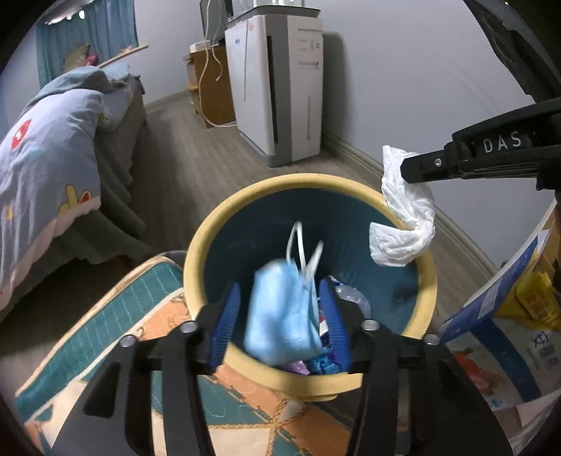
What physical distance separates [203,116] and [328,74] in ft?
2.56

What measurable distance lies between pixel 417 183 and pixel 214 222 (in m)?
0.21

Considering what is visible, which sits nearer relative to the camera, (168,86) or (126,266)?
(126,266)

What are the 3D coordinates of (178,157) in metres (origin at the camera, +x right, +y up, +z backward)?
(-0.498, 0.362, -0.922)

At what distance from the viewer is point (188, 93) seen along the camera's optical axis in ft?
7.10

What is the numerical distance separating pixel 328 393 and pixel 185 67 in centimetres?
303.9

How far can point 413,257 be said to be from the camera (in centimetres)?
14.2

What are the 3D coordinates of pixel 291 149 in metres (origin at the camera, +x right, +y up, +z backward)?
(0.042, 0.308, -0.772)

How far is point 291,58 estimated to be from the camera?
0.52 meters

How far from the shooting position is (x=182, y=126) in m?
1.25

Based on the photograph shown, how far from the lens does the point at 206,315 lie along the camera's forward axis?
3.35 inches

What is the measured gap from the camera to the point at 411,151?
51.5cm

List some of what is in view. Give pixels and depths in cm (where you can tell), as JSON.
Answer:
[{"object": "blurred light blue face mask", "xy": [280, 315]}, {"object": "patterned mat", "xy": [140, 315], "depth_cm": 18.9}]

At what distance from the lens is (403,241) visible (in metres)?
0.14

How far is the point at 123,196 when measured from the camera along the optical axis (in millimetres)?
482

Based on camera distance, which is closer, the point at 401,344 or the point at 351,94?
the point at 401,344

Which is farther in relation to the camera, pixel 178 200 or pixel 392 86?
pixel 178 200

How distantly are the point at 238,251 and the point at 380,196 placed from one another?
0.20m
